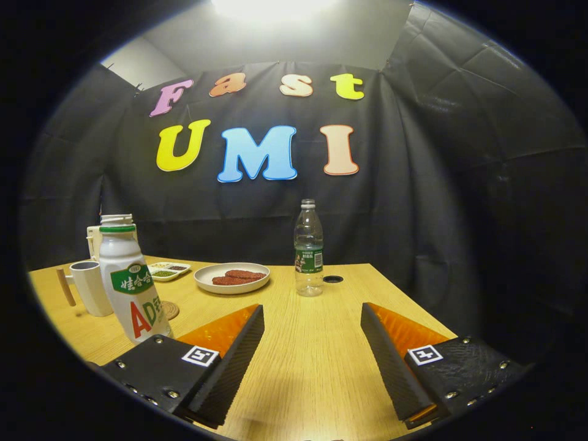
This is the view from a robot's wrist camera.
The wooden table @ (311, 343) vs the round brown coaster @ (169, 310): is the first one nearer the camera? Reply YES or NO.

YES

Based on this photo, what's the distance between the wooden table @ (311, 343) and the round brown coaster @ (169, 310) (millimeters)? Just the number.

271

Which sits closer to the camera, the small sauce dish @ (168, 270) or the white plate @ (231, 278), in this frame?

white plate

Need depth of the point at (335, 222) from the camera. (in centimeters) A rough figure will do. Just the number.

79

